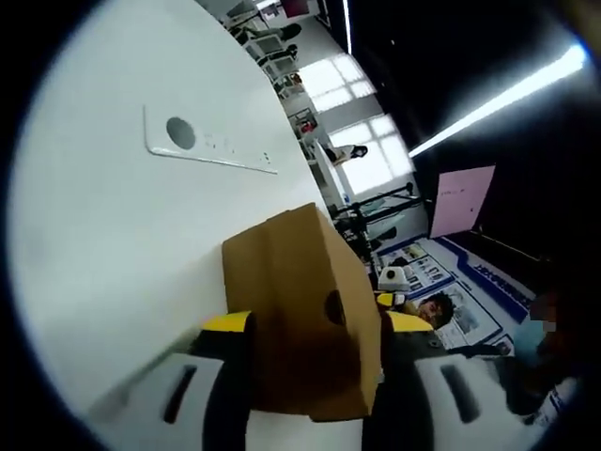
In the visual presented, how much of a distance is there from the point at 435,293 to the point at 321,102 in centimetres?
487.5

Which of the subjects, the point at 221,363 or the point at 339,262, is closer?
the point at 221,363

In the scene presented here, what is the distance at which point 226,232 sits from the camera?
0.175m

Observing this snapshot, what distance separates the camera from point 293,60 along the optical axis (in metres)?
2.324

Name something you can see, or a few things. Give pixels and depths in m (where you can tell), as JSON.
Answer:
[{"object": "pink board", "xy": [460, 201], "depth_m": 0.838}, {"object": "white table", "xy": [103, 235]}, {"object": "brown cardboard shoe box", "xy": [292, 272], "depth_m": 0.117}, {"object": "white socket panel", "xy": [208, 146], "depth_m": 0.190}]

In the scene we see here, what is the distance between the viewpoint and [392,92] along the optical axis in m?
3.598

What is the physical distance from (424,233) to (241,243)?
17.509 ft

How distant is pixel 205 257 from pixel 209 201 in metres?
0.057

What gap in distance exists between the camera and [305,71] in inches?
164.78

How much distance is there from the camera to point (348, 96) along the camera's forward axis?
428.6 centimetres

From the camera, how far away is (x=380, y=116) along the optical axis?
4342 mm

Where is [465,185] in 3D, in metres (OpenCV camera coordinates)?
(0.729, -0.205, 0.736)

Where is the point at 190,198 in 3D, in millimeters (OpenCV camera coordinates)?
(-104, -25, 142)

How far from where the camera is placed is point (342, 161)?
4.085 metres

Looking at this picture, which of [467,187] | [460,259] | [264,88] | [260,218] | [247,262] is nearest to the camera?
[247,262]

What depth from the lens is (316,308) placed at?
0.104m

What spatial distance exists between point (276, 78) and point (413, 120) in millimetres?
2948

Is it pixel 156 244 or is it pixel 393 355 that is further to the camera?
pixel 156 244
